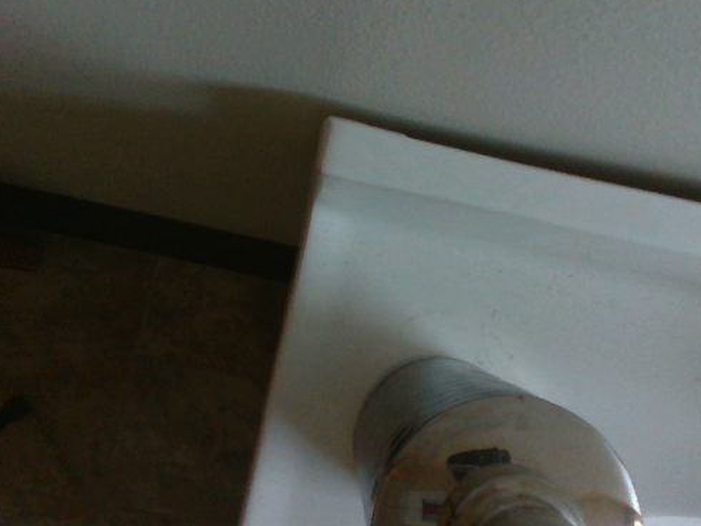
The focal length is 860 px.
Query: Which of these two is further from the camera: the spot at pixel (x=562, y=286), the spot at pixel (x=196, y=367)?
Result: It would be the spot at pixel (x=196, y=367).
